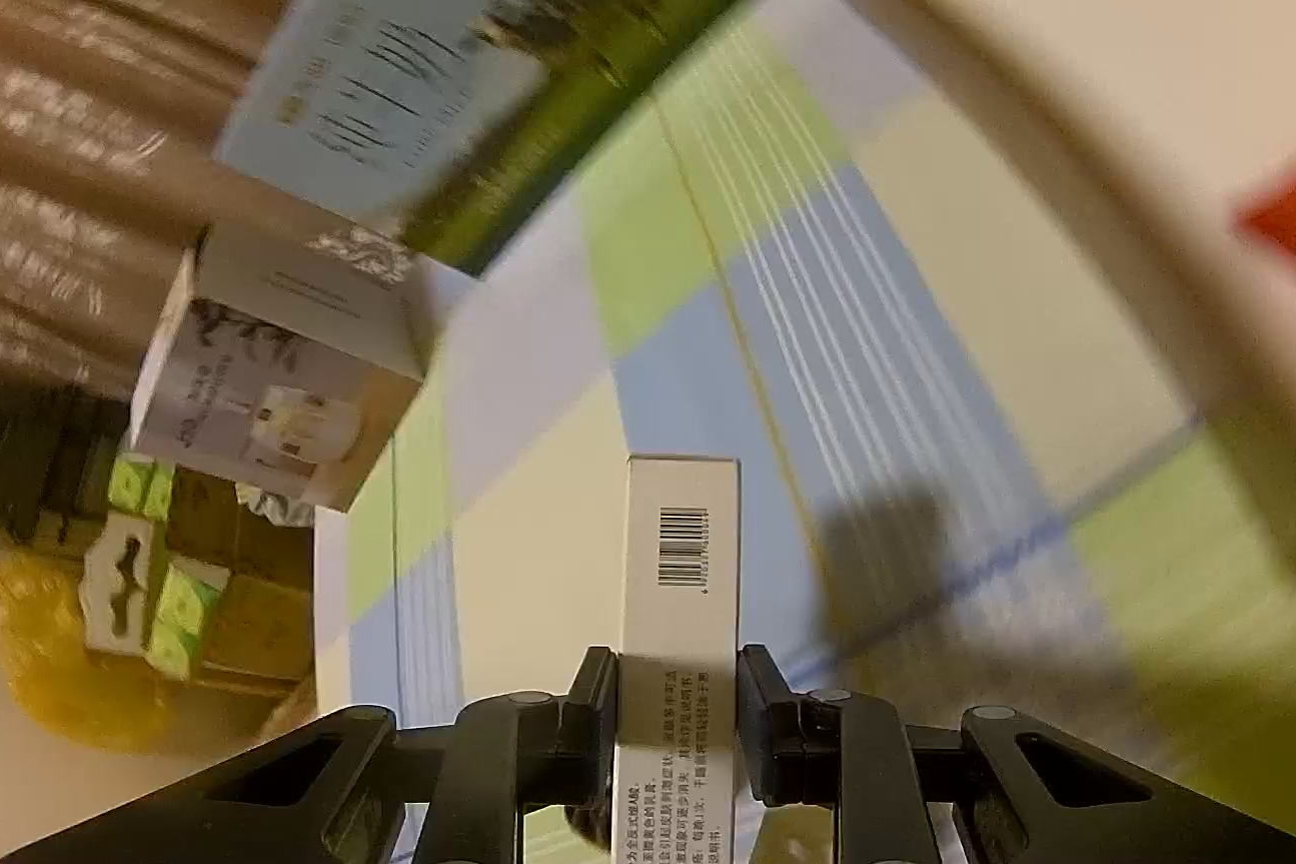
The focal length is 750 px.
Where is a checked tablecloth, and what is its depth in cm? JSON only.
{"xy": [877, 272], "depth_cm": 25.6}
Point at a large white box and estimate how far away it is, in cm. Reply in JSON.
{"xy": [1126, 91], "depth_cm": 19.3}
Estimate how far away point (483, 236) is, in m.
0.45
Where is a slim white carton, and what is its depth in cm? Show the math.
Pixel: (682, 593)
Edges: (621, 661), (735, 666)
Span in the image = √((735 - 621)² + (666 - 661)²) = 114 px
Actual span ≈ 2.0 cm
Depth = focal length × actual span / span in the image = 750 × 2.0 / 114 = 13.2 cm
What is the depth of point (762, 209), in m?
0.31
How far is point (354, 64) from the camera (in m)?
0.33
